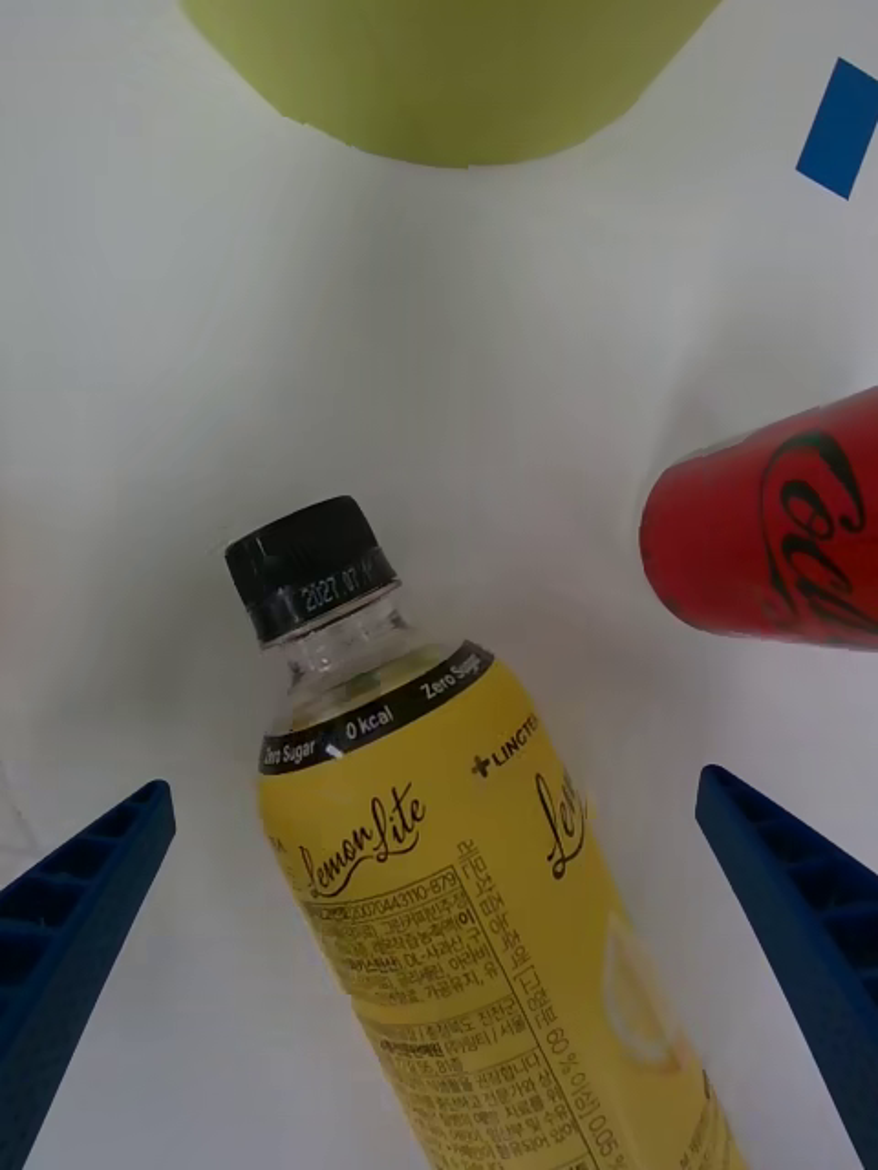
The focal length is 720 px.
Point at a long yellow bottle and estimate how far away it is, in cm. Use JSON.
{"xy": [460, 878], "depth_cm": 12.6}
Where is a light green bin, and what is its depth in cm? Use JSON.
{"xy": [449, 74], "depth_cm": 15.4}
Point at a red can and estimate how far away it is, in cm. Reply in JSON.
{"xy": [770, 540], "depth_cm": 14.1}
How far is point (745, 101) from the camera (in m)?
0.208
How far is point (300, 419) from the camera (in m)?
0.184
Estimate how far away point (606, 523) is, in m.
0.199
